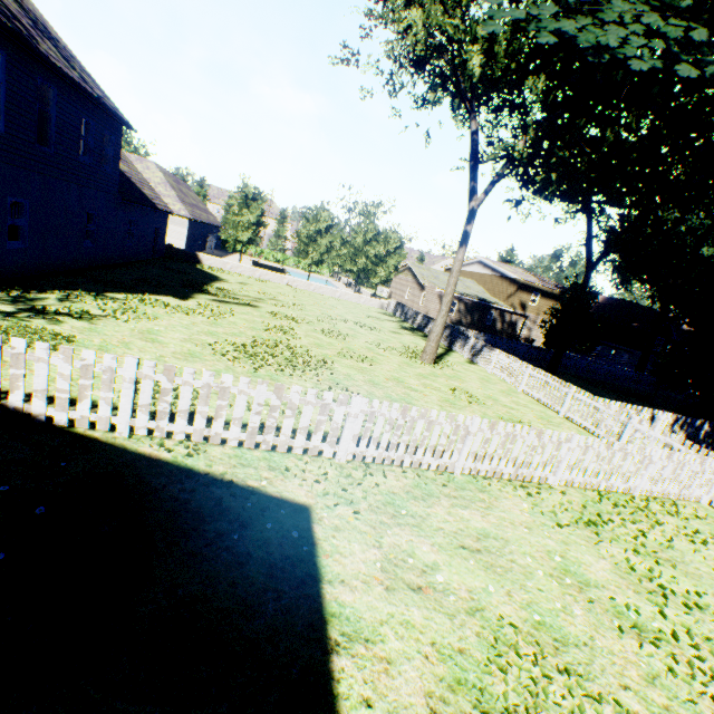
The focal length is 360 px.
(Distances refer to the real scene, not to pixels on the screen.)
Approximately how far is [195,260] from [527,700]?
3340 centimetres

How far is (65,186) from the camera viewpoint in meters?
13.9

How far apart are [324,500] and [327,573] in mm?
1294

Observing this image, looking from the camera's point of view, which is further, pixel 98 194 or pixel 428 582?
pixel 98 194

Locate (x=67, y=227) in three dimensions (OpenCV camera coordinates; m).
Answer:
(-11.80, -5.30, 14.55)

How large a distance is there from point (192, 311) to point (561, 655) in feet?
47.1

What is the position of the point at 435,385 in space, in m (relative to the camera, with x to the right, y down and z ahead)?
(2.95, 1.07, 13.41)

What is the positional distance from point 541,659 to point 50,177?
18626 millimetres

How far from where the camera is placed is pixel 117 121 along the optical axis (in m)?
16.5

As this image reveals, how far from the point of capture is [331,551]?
14.7ft

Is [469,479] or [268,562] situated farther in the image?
[469,479]

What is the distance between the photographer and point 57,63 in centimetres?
1184

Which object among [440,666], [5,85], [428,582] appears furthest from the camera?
[5,85]

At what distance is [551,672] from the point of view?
3725mm

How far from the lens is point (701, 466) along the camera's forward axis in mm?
8812

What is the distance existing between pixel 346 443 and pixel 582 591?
4038mm

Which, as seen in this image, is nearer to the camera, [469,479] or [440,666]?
[440,666]

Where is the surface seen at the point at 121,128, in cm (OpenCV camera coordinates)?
(-1143, -1105, 1730)

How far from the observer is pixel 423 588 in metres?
4.31

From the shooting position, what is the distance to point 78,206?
49.4ft

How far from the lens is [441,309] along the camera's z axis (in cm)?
1623

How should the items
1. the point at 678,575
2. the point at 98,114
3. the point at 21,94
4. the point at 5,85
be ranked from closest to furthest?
the point at 678,575, the point at 5,85, the point at 21,94, the point at 98,114

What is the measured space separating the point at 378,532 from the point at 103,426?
4416 mm
